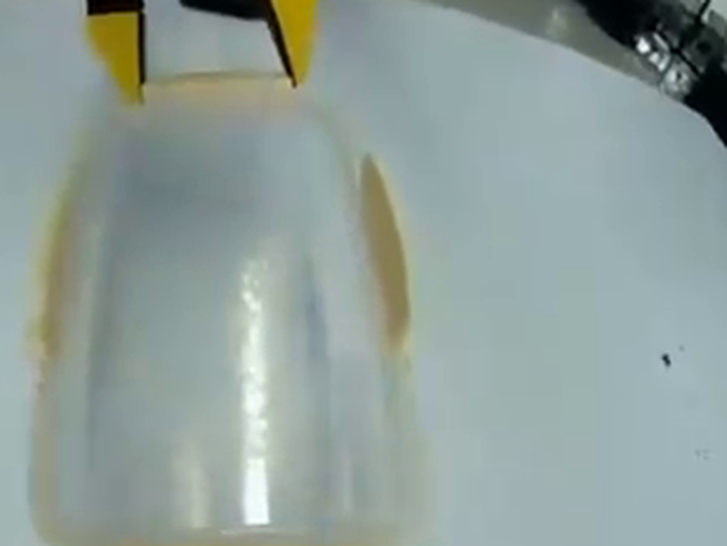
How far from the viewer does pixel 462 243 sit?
12.78 inches

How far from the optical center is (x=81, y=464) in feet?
0.49

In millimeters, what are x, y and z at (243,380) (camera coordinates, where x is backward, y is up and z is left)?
(-181, -40, 45)

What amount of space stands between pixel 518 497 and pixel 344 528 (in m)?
0.11

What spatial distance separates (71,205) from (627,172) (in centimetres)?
51.8

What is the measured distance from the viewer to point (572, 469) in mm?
255

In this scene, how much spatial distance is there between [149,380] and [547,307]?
0.25m

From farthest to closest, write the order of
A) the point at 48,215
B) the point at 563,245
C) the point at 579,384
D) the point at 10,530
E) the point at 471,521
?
the point at 563,245, the point at 579,384, the point at 48,215, the point at 471,521, the point at 10,530

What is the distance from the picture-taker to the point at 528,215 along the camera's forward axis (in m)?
0.37

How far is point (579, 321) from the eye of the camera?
0.32 m

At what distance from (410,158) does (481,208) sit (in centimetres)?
6.2

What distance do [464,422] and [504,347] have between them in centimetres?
5.9

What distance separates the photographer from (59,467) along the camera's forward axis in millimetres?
154

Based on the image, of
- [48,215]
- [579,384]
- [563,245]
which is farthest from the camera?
[563,245]

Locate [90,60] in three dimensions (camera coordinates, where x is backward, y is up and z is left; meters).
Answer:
(-0.341, 0.185, 0.210)

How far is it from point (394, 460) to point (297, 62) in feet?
0.57

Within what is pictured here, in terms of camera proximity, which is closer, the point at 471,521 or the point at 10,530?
the point at 10,530

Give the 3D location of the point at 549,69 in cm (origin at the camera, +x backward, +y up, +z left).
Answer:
(-58.1, 26.2, -25.3)

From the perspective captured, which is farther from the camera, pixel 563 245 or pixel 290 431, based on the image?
pixel 563 245

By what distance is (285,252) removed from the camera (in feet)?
0.72

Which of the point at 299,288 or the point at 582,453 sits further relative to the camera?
the point at 582,453

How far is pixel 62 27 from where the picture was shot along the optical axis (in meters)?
0.37

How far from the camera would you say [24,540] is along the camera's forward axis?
149mm
